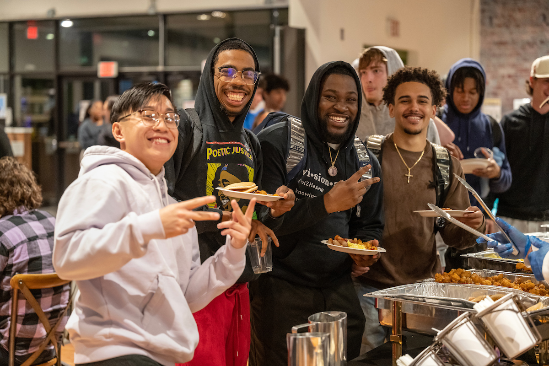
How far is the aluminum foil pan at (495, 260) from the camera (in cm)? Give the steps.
Opposite edges: (460, 256), (523, 262)
True size ≈ 28.5 cm
Apparent size = sqrt((523 - 460)^2 + (262 - 256)^2) = 63 px
Focal length ≈ 540 px
Distance from the camera = focal length * true size / apparent size = 540 * 28.5 / 63 = 244.3 cm
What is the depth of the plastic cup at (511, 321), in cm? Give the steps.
Opposite edges: (487, 296), (522, 353)
True size ≈ 17.9 cm
Apparent size = sqrt((522 - 487)^2 + (353 - 296)^2) = 67 px
Distance from the camera = focal length * true size / apparent size = 540 * 17.9 / 67 = 144.3 cm
